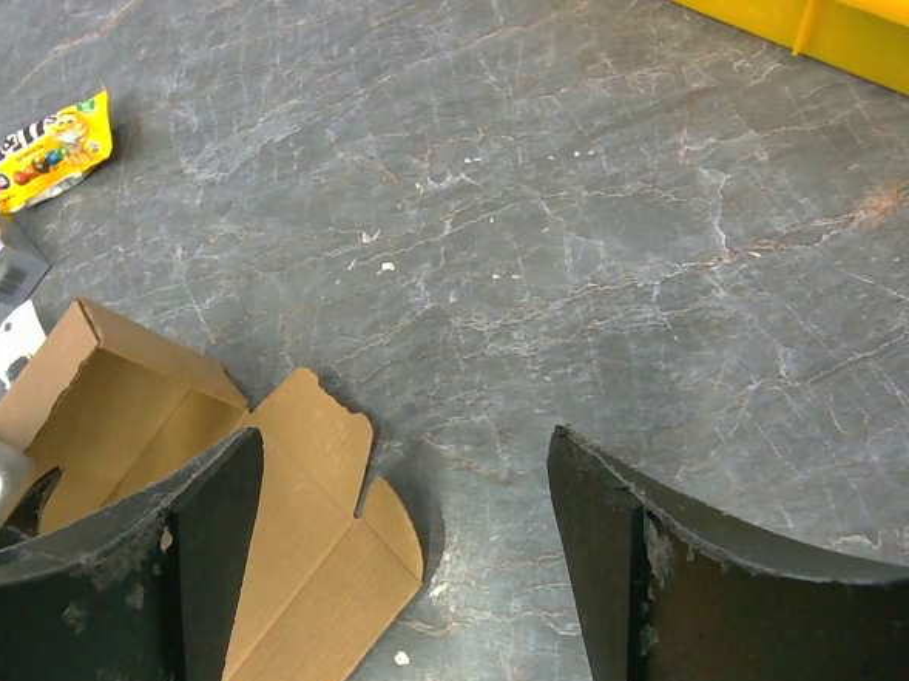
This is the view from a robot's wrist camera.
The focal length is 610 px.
Input: How far is the yellow sweet packet at (x=50, y=155) from my fingertips? [centimetres]
Output: Around 44.9 centimetres, I'd say.
Input: which way to nudge the arm for the box at (x=114, y=405), left or right
Output: Left!
Input: After a 7 centimetres push forward along its pointing axis, is the end effector still shy of the box at (x=114, y=405)?
Output: Yes
